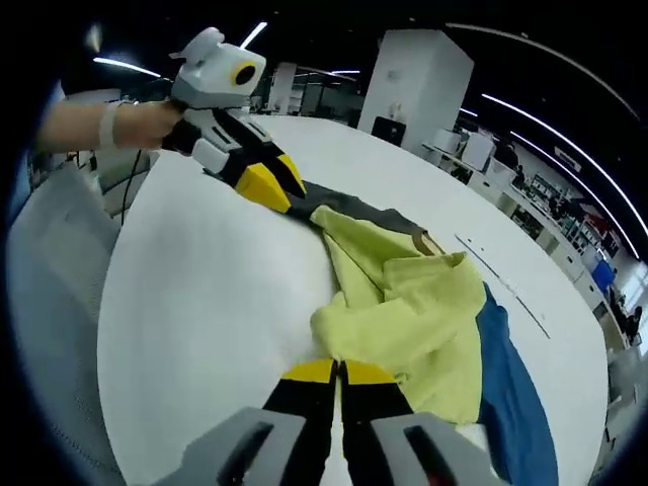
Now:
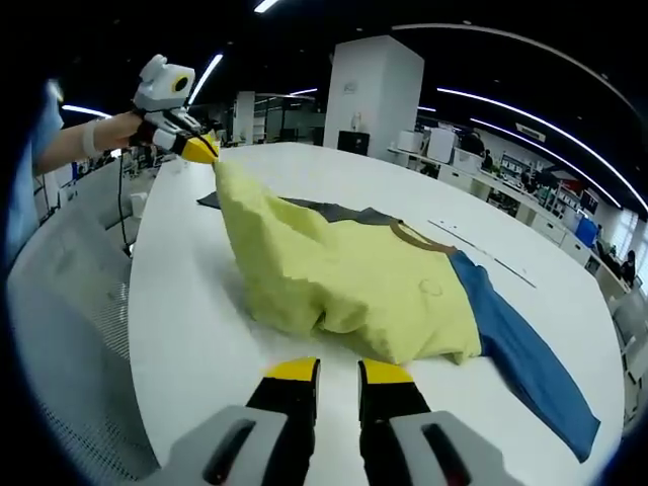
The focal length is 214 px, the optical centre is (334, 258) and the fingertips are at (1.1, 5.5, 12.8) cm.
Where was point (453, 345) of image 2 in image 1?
[449, 412]
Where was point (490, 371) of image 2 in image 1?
[480, 440]
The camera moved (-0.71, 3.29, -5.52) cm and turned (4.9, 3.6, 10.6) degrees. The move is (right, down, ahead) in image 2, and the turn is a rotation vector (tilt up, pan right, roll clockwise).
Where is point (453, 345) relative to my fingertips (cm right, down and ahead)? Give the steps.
Match in image 1: (449, 412)
Lens distortion: too large to triangulate
Depth by eye ~ 17.5 cm
Right of the camera ~ 11.6 cm
Down from the camera ~ 8.6 cm
From the fingertips = (right, down, depth) - fingertips = (11.6, 8.6, 17.5) - (1.1, 5.5, 12.8) = (10.5, 3.1, 4.7) cm
Is that point where the fingertips would close? no
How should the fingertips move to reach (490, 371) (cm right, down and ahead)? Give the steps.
Match in image 1: (480, 440)
Lens distortion: too large to triangulate
Depth by eye ~ 15.9 cm
Right of the camera ~ 16.5 cm
Down from the camera ~ 12.0 cm
From the fingertips = (right, down, depth) - fingertips = (16.5, 12.0, 15.9) - (1.1, 5.5, 12.8) = (15.4, 6.5, 3.1) cm
Is that point where the fingertips would close? no
